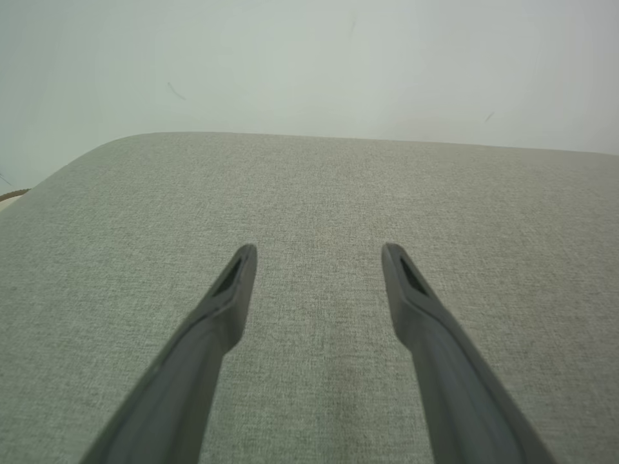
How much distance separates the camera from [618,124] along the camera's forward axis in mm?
497

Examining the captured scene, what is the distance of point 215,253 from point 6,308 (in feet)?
0.416

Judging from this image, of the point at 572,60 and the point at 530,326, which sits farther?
the point at 572,60

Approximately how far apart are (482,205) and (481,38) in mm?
338

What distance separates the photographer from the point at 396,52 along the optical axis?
1.520 feet

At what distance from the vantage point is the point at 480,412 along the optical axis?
0.189 ft

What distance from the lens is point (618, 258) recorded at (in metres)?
0.214

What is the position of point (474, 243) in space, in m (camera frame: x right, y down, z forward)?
(0.116, 0.009, 0.222)

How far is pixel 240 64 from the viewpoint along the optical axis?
49.0 cm

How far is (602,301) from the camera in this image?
7.31 inches

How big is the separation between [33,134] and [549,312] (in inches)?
31.60

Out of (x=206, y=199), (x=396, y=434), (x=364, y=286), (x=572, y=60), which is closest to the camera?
(x=396, y=434)

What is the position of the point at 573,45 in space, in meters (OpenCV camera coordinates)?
(0.390, -0.276, 0.438)

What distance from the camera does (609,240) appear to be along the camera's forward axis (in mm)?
228

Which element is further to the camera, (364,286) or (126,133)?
(126,133)

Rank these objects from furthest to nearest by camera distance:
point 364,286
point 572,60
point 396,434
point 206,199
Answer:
1. point 572,60
2. point 206,199
3. point 364,286
4. point 396,434

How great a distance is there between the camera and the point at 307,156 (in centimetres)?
33.5

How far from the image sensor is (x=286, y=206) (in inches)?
10.12

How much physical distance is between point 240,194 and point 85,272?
124 mm

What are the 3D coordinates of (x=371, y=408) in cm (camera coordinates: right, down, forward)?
(2.8, 8.1, 14.5)

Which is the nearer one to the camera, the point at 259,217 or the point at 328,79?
the point at 259,217

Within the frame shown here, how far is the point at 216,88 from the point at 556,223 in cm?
49.5

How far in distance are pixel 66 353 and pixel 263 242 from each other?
0.125 m
